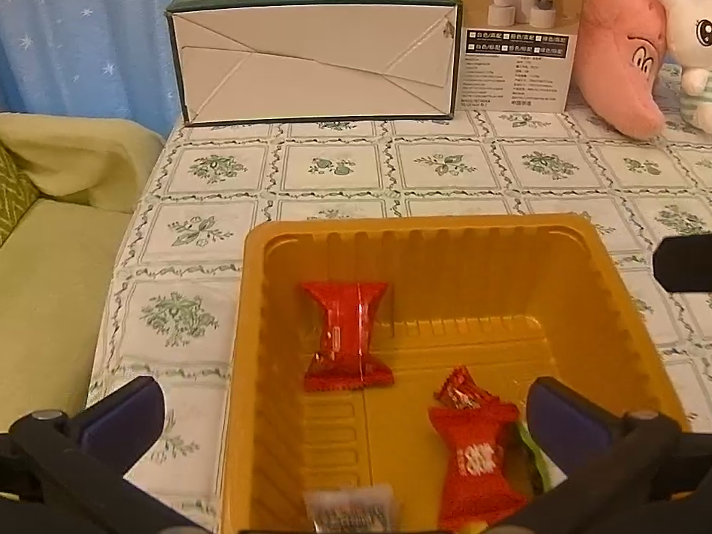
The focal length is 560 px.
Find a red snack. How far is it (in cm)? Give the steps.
Location: (342, 366)
Endpoints: (345, 281), (348, 389)
Size in pixels = √((348 − 345)² + (389 − 281)²) = 108 px
Real size ≈ 6.2 cm
Distance = focal length × real size / size in pixels = 560 × 6.2 / 108 = 32.1 cm
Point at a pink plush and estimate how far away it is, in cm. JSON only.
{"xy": [623, 23], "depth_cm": 51.5}
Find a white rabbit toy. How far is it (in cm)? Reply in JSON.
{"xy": [701, 30], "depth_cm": 47.8}
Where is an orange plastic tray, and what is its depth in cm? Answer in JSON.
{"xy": [515, 298], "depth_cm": 34.9}
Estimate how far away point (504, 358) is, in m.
0.332
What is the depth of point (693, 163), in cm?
49.3
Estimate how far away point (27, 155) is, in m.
0.967
